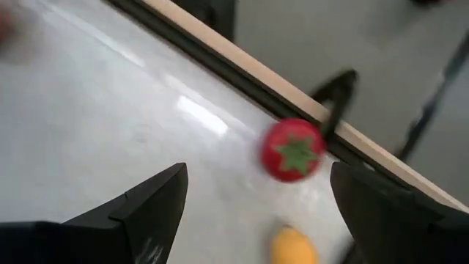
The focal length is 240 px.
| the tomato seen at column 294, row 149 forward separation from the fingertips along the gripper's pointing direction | 122 millimeters |
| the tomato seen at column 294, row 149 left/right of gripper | Right |
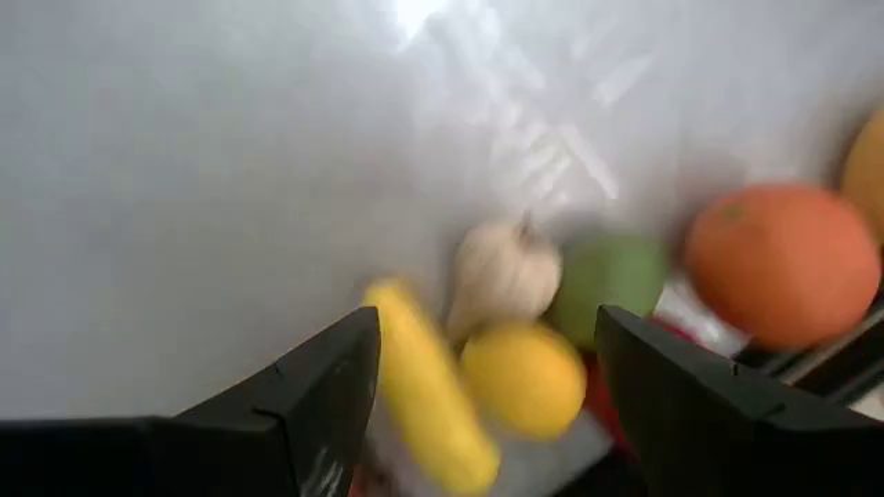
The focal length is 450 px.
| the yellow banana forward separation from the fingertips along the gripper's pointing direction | 75 millimeters |
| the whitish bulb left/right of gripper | Right |
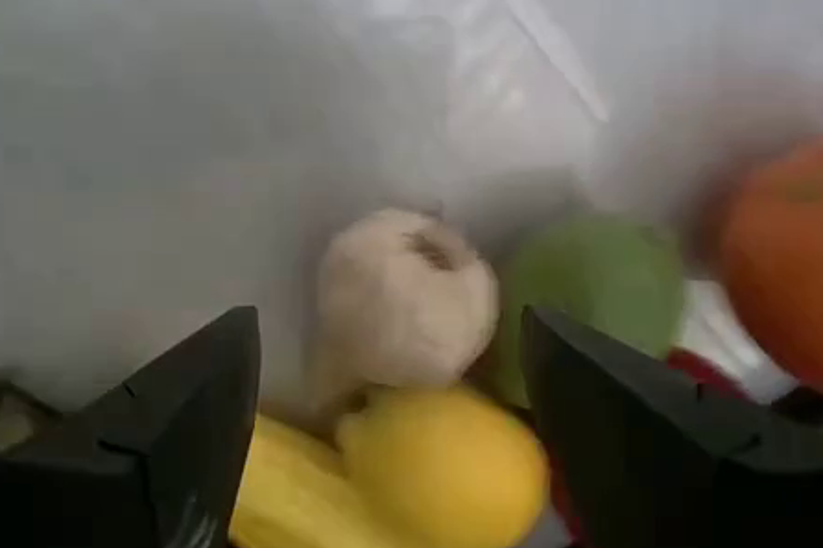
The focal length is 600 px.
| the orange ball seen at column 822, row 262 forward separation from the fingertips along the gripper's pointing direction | 44 millimeters |
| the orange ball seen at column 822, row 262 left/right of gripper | Right |
